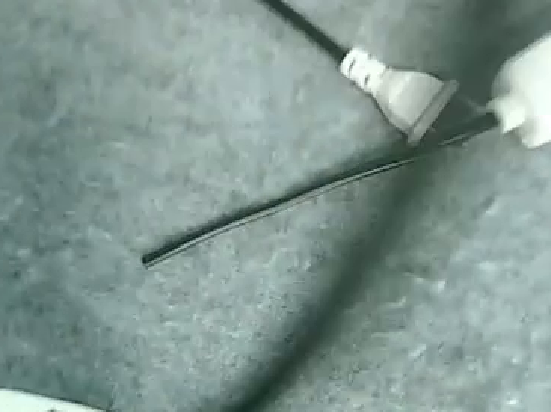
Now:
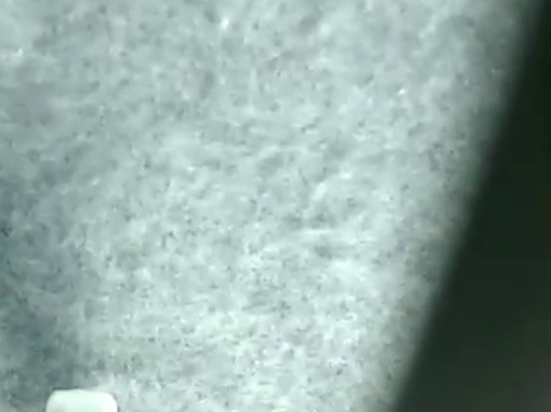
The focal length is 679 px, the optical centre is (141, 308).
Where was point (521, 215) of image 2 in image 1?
out of view
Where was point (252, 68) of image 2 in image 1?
out of view
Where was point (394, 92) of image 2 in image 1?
out of view
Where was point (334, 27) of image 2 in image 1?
out of view
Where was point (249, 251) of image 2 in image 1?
out of view
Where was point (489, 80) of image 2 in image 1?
out of view
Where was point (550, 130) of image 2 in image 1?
out of view
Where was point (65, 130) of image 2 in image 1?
out of view
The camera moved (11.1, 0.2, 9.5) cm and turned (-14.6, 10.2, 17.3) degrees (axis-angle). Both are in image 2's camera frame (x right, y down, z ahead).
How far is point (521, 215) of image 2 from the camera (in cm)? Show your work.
Same point in image 1: out of view, so can't triangulate
Depth ≈ 15.5 cm
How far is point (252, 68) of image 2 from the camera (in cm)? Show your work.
Same point in image 1: out of view, so can't triangulate
Depth ≈ 14.9 cm
